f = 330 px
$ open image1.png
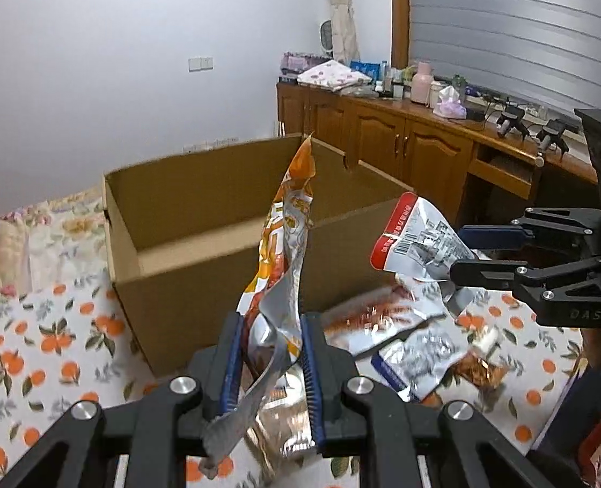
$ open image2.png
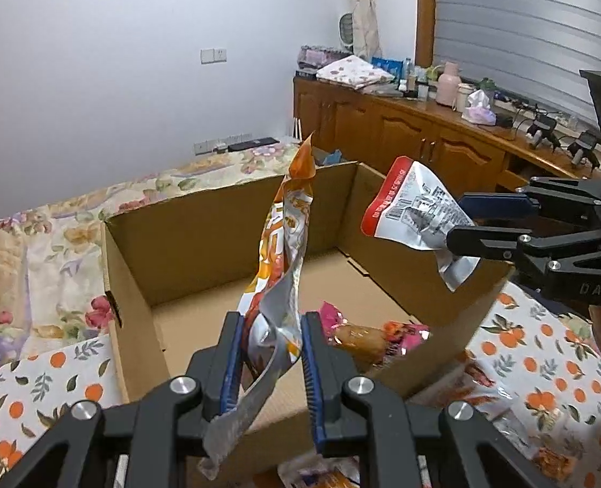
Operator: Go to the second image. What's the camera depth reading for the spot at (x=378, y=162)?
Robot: 1.79m
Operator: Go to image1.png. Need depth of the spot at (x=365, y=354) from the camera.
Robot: 0.32m
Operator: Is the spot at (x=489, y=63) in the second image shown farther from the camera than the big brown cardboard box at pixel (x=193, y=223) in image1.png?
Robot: yes
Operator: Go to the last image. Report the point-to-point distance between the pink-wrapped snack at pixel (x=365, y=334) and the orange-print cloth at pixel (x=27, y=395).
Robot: 0.36m
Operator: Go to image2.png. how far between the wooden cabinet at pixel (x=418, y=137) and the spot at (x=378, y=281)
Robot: 1.31m
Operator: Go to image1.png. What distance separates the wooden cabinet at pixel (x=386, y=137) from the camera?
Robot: 1.65m
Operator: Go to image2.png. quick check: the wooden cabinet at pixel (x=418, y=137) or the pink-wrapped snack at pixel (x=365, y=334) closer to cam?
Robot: the pink-wrapped snack
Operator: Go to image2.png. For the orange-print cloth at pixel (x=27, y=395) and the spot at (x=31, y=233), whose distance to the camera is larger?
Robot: the spot at (x=31, y=233)
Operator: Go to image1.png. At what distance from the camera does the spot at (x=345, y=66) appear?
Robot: 1.94m
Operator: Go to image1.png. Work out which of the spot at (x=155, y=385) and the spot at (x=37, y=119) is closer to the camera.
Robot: the spot at (x=155, y=385)
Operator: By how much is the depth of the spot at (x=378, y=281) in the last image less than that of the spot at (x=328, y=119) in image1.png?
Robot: 1.56m
